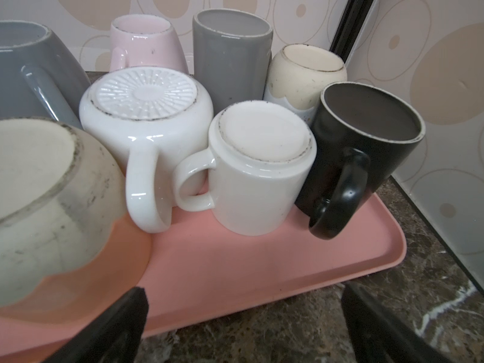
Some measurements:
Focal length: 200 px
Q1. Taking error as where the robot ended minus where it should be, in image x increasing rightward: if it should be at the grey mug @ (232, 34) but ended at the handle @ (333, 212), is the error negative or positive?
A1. Positive.

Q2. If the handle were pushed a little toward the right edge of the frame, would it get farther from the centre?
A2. Yes.

